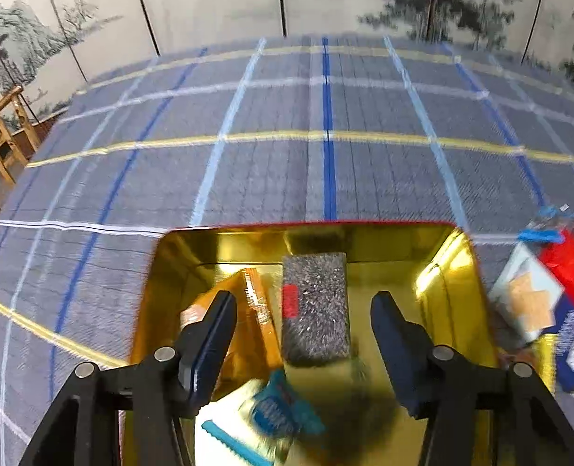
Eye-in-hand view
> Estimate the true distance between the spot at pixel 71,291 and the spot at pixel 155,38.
approx. 1048 mm
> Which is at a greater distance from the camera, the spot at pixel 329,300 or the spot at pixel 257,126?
the spot at pixel 257,126
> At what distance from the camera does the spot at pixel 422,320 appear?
approx. 161 mm
